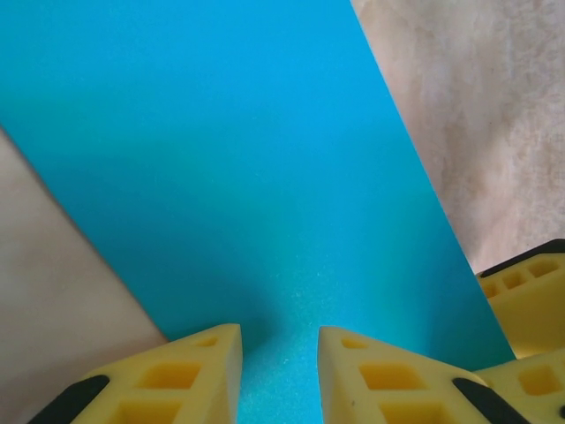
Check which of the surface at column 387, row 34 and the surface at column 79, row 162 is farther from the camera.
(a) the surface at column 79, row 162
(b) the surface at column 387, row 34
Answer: (b)
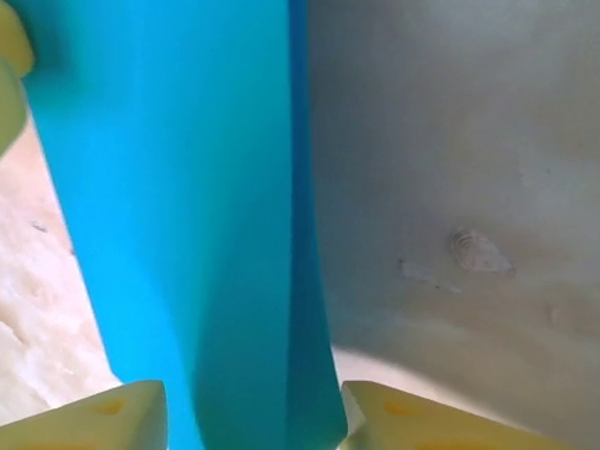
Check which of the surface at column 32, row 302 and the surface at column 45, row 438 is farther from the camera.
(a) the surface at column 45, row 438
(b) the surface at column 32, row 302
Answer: (b)
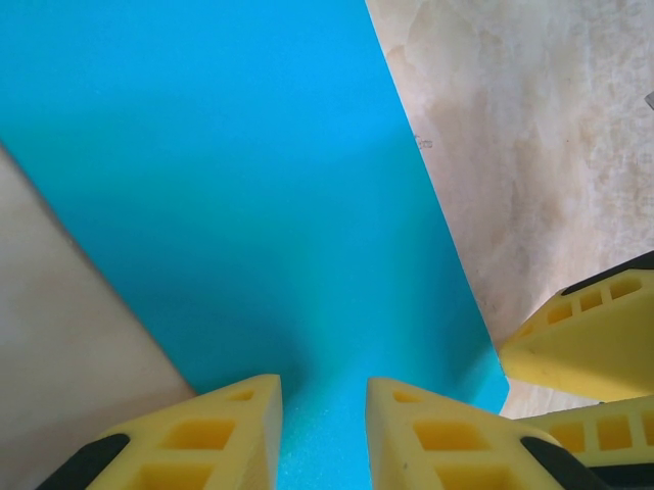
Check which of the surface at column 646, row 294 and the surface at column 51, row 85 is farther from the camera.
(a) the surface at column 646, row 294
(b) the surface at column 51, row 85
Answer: (a)
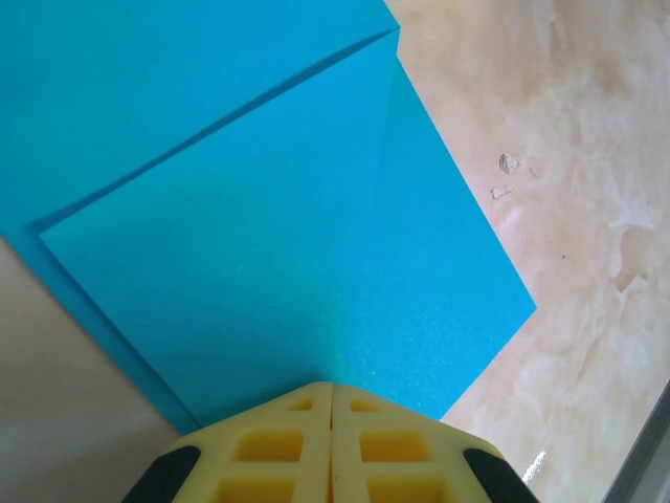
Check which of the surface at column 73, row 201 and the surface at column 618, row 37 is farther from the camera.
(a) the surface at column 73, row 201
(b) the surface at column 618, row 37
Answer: (b)
